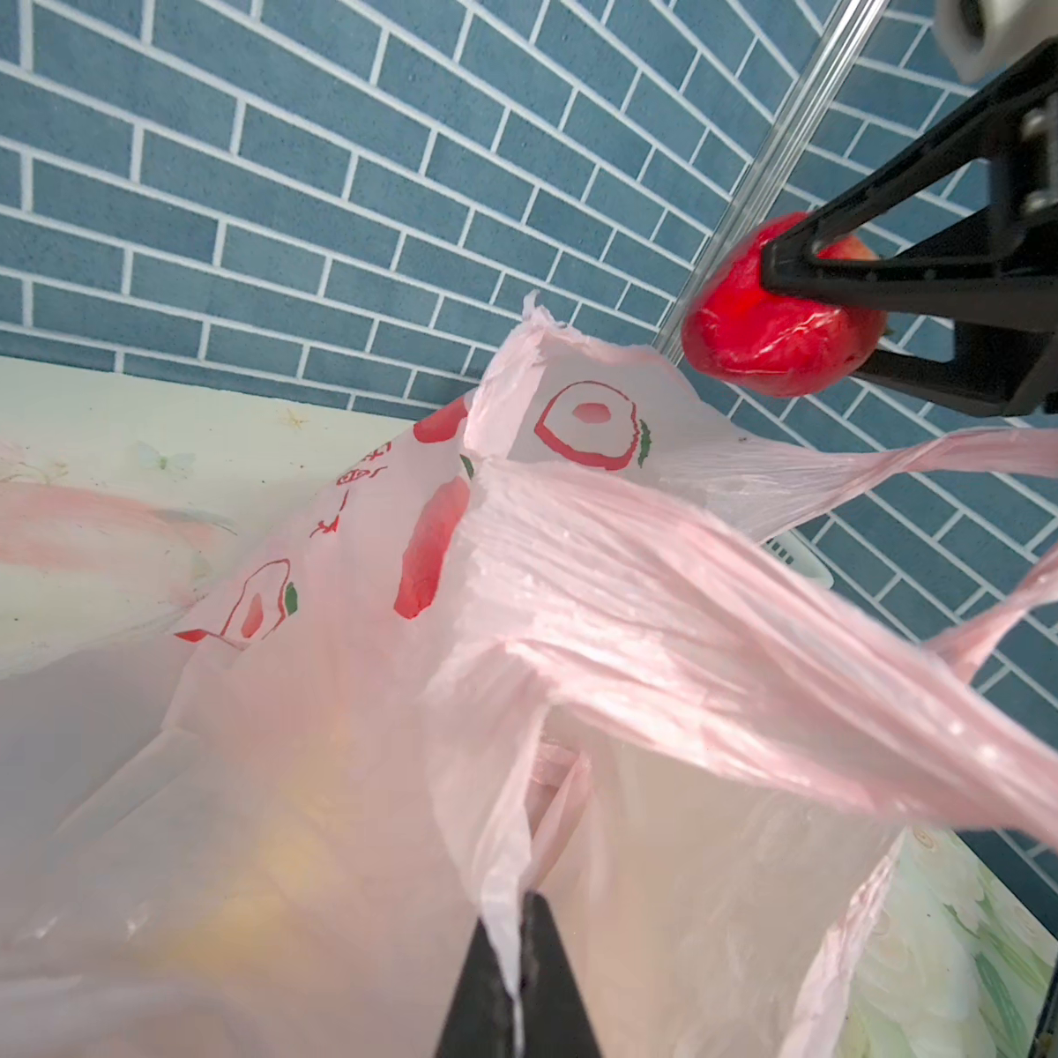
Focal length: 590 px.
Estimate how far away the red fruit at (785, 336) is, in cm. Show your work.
Actual span ≈ 5.1 cm
Opposite edges: (727, 265), (826, 386)
Span in the image = √((826 - 727)² + (386 - 265)²) = 156 px
Depth = focal length × actual span / span in the image = 590 × 5.1 / 156 = 19.3 cm
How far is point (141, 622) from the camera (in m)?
0.332
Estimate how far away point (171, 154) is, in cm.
44.3
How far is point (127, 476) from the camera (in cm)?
41.0
